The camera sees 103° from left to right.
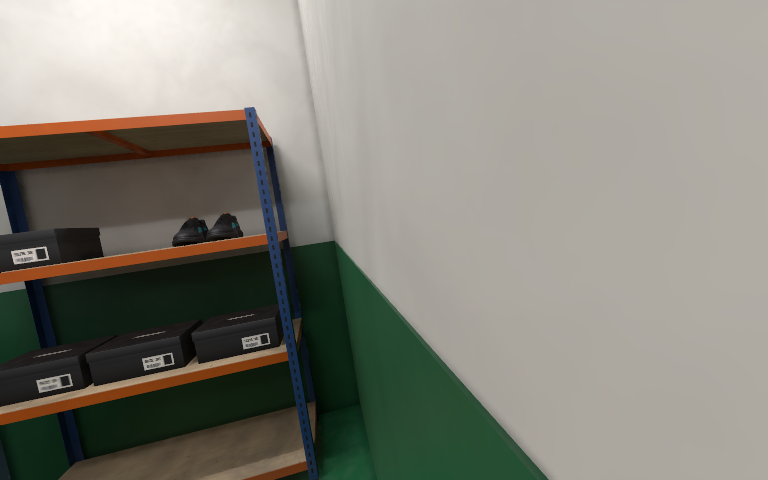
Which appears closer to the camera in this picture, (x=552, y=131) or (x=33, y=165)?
(x=552, y=131)

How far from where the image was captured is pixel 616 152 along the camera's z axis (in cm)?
7.0

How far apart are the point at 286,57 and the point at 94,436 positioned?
87.25 inches

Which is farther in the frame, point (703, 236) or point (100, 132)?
point (100, 132)

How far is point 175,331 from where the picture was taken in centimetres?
133.4

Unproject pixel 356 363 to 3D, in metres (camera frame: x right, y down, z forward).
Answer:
(-0.134, 0.602, 1.490)

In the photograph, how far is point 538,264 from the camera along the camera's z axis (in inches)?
4.01

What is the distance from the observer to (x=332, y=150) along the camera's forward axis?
35.56 inches

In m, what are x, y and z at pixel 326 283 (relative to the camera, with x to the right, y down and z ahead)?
(-0.332, 0.251, 1.764)

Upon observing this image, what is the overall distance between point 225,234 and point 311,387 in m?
1.025

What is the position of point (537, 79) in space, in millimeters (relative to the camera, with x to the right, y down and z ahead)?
(45, -47, 90)

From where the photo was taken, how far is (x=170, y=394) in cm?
162.7

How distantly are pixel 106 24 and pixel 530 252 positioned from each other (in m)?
2.232

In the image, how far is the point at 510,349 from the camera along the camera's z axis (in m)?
0.127

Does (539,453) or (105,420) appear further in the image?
(105,420)

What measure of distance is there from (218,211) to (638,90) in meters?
1.831

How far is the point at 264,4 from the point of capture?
1625mm

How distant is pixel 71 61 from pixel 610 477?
2.281 metres

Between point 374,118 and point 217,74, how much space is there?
172.3cm

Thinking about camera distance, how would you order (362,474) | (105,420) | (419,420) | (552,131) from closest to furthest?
(552,131) → (419,420) → (362,474) → (105,420)

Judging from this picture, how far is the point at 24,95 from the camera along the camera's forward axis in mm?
1436

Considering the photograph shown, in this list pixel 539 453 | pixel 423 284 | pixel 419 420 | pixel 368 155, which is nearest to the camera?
pixel 539 453

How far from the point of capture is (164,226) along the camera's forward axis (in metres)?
1.584
